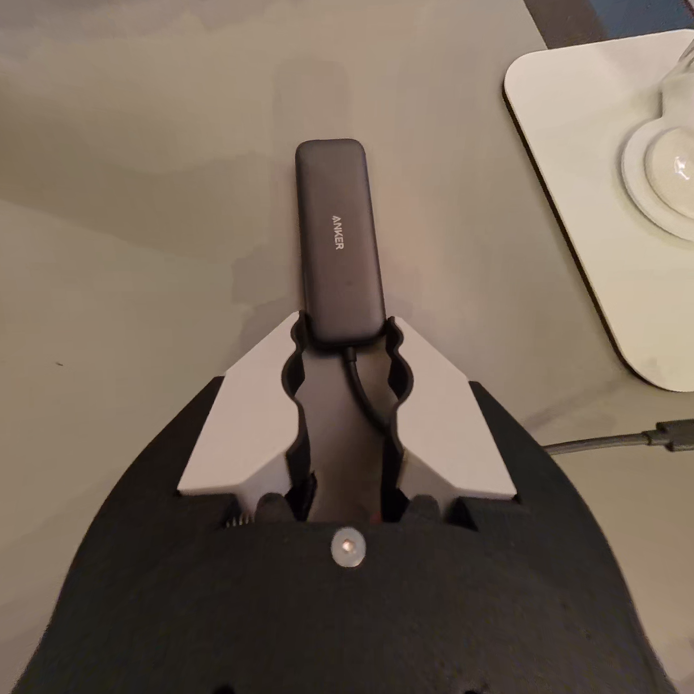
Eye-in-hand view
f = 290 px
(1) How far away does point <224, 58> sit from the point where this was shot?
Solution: 189mm
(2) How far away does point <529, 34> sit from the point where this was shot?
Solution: 202mm
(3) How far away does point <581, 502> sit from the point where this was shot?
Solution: 61mm
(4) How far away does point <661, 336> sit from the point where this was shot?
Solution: 154mm
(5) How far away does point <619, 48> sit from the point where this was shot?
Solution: 196mm
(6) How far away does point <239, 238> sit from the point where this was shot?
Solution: 163mm
